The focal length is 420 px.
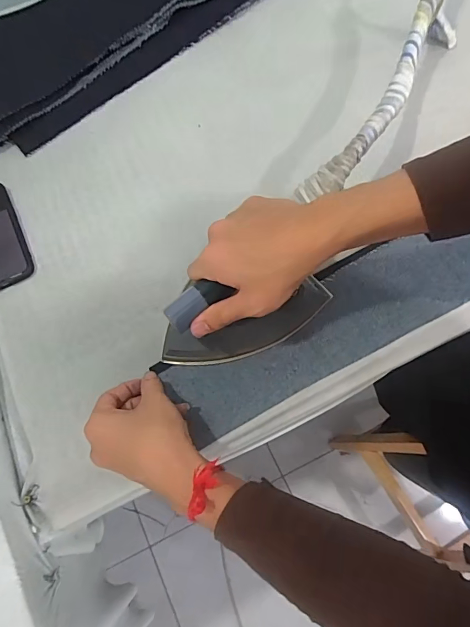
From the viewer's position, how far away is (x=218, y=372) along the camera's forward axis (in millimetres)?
473

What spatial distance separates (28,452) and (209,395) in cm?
20.7

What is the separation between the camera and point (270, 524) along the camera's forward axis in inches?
12.87

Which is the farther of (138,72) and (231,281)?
(138,72)

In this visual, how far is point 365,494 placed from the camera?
1175 mm

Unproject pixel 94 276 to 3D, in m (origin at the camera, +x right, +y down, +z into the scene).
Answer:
(-0.175, -0.046, 0.523)

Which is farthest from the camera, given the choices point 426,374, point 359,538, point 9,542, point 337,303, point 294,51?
point 294,51

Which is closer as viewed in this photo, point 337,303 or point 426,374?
point 337,303

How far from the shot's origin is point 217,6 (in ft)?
2.141

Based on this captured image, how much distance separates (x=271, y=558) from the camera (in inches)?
12.57

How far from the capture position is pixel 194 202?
567 millimetres

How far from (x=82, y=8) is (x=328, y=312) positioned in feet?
1.957

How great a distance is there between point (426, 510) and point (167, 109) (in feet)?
3.668

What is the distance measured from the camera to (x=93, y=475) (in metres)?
0.433

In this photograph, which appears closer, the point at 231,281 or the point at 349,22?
the point at 231,281

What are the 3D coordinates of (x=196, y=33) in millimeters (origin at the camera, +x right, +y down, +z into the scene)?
(-59, -431, 651)

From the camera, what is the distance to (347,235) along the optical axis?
33.6 cm

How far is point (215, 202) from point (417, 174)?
285 millimetres

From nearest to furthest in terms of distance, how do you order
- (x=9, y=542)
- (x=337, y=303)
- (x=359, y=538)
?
(x=359, y=538) → (x=9, y=542) → (x=337, y=303)

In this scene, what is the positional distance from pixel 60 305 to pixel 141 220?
0.489 ft

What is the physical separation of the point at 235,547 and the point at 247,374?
0.183 m

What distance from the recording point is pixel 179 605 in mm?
1093

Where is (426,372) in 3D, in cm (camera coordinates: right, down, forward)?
(25.9, 8.1, 57.2)
